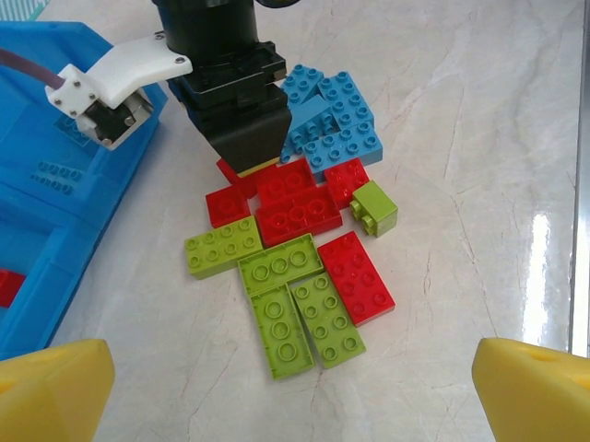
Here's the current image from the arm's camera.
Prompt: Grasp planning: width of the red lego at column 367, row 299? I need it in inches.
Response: 1.2 inches

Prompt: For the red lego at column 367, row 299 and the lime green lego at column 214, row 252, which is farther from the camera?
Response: The lime green lego

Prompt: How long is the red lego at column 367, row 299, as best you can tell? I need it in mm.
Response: 64 millimetres

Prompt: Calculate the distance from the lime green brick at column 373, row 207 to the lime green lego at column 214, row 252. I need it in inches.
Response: 5.2 inches

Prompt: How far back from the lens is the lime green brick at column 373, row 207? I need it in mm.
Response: 268 millimetres

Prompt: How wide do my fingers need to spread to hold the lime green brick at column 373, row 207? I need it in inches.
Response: 1.1 inches

